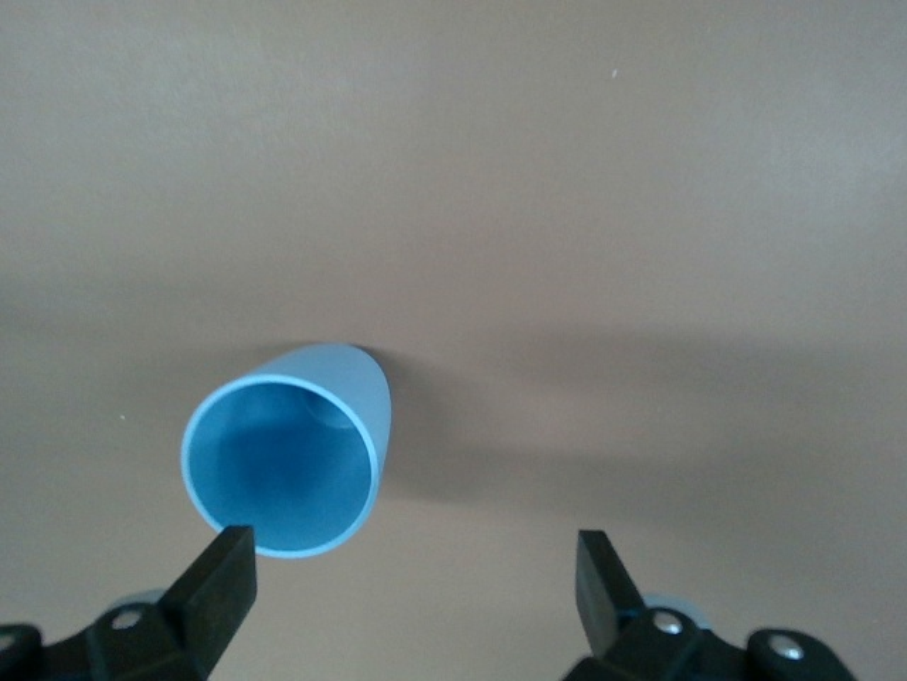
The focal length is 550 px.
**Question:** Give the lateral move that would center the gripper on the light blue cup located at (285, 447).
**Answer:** 7.7 cm to the left

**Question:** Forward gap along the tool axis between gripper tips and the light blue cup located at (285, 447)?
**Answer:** 12.2 cm

